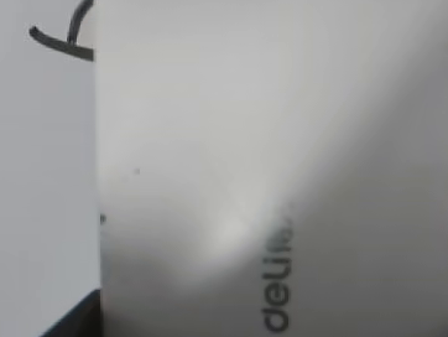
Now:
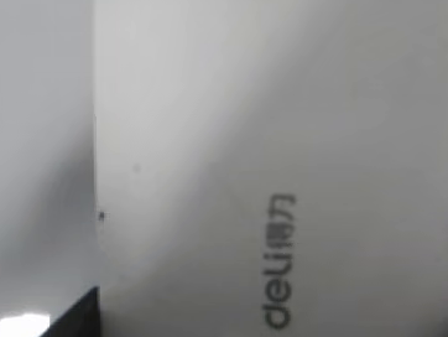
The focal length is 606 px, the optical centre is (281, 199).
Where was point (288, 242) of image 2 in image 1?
moved
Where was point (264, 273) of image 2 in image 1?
moved
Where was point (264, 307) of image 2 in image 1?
moved
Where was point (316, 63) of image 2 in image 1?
out of view
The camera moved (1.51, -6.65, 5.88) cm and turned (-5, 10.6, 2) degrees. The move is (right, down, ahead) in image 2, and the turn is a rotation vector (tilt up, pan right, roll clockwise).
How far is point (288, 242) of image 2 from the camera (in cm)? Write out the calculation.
Match in image 1: it moved, so can't triangulate
Depth by eye ≈ 9.9 cm
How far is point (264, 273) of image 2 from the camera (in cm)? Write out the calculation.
Match in image 1: it moved, so can't triangulate
Depth by eye ≈ 10.0 cm
